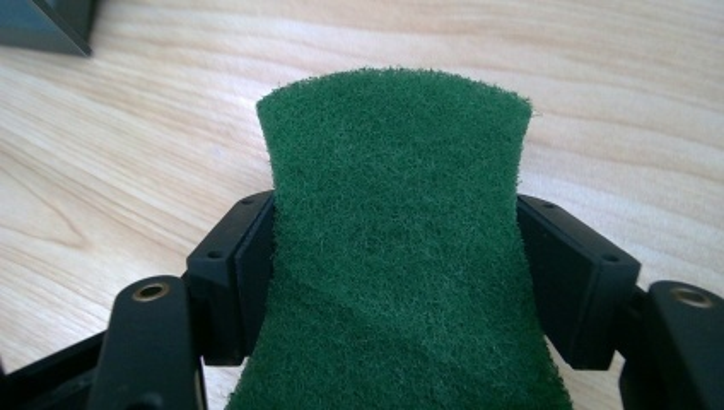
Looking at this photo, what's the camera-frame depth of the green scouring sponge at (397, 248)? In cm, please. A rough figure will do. Its depth is about 8 cm.
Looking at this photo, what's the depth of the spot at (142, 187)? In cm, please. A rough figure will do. Its depth is about 13 cm.
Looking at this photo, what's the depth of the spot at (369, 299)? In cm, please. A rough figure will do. Its depth is about 8 cm.
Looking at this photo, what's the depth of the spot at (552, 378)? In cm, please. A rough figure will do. Its depth is about 8 cm.
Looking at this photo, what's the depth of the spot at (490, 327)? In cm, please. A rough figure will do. Its depth is about 8 cm.
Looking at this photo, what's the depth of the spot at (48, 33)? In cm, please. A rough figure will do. Its depth is about 14 cm.
